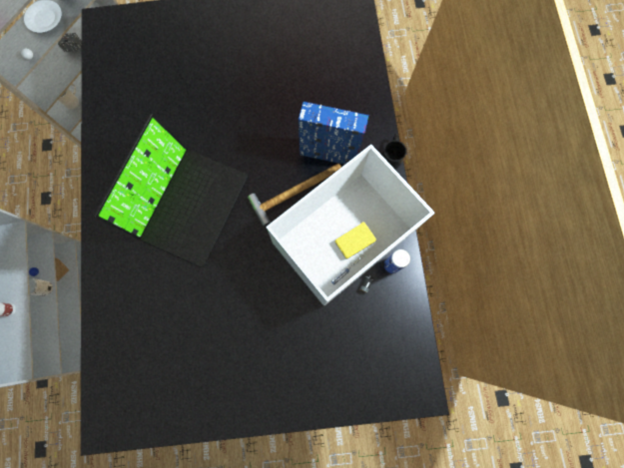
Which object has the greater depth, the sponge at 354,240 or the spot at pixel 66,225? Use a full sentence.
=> Out of the sponge at 354,240 and the spot at pixel 66,225, the one further from the camera is the spot at pixel 66,225.
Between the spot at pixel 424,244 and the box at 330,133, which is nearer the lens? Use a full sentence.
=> Measured from the camera, the closer of the box at 330,133 and the spot at pixel 424,244 is the box at 330,133.
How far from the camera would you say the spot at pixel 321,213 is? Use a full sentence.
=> The spot at pixel 321,213 is at a depth of 1.41 m.
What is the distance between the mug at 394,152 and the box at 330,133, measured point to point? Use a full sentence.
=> A string stretched from the mug at 394,152 to the box at 330,133 would measure 0.31 m.
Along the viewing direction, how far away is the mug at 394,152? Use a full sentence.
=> The distance from the camera to the mug at 394,152 is 1.46 m.
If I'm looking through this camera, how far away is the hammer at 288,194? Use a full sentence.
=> The hammer at 288,194 has a depth from the camera of 1.40 m.
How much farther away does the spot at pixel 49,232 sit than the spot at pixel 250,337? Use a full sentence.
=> Along the viewing axis, the spot at pixel 49,232 lies beyond the spot at pixel 250,337 by 0.57 m.
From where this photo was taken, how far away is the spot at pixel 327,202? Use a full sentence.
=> The spot at pixel 327,202 lies at roughly 1.42 m from the camera.
